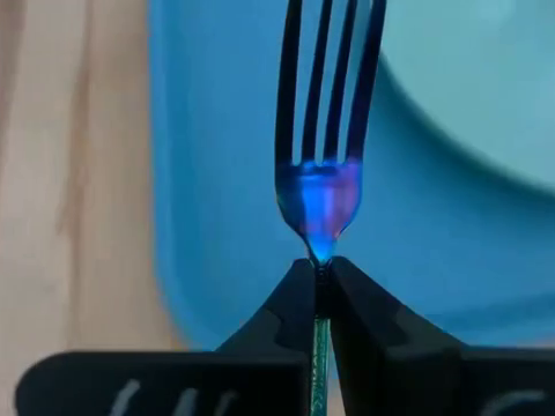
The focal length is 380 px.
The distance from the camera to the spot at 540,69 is 275 millimeters.
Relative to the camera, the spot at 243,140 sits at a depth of 236 millimeters.
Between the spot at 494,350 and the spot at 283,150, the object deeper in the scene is the spot at 283,150.
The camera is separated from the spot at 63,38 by 258 millimeters.
